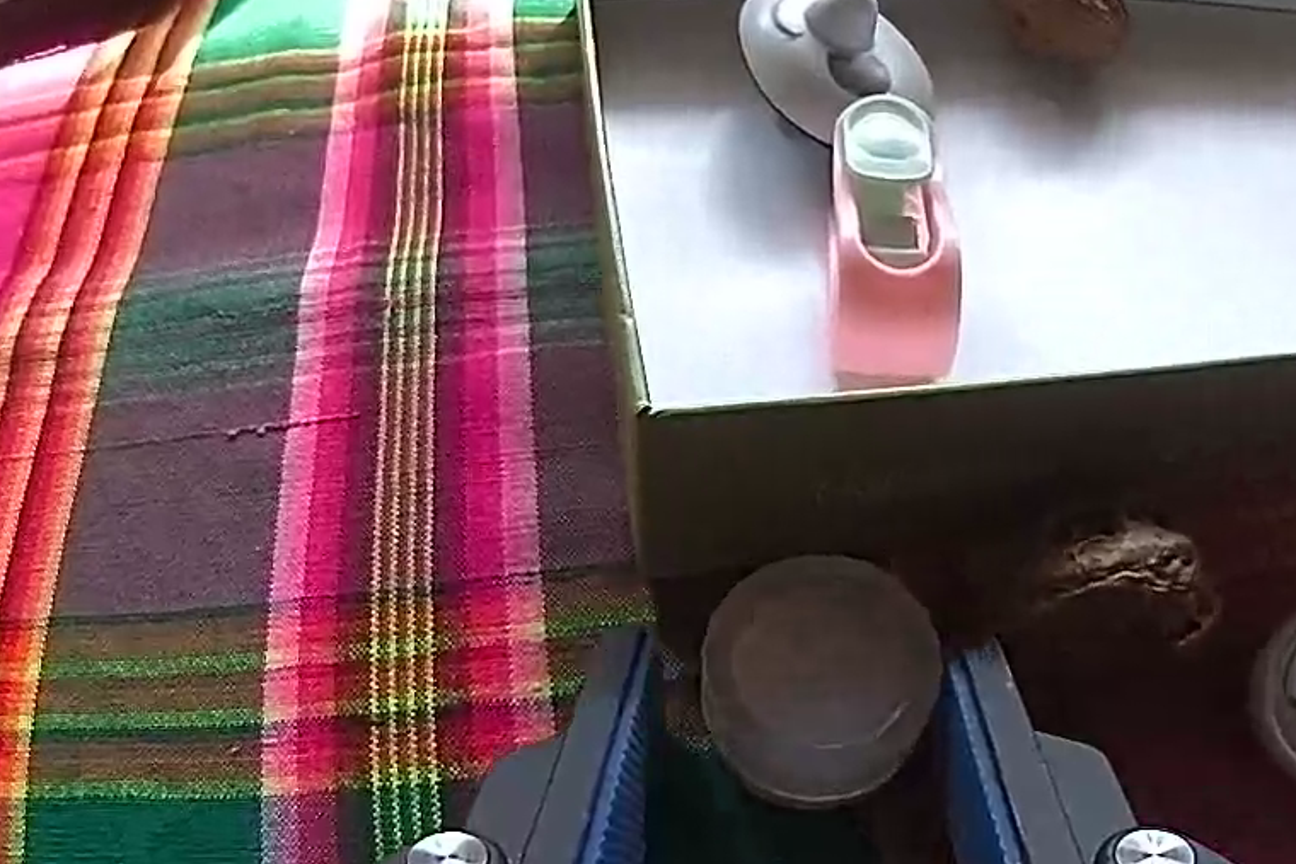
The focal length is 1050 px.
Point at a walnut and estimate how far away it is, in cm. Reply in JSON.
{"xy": [1063, 4], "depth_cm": 20.2}
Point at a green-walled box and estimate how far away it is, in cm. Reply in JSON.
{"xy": [1136, 426], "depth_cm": 12.8}
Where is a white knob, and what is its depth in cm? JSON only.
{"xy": [841, 36], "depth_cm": 18.1}
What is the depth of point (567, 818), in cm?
8.5
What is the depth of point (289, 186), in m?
0.180
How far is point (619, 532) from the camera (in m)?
0.141
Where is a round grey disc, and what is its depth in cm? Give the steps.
Pixel: (821, 682)
Edges: (821, 556), (821, 808)
Size in the image = 808 - 556 = 252 px
Physical size ≈ 2.9 cm
Depth = focal length · physical size / size in the image = 1050 · 2.9 / 252 = 12.1 cm
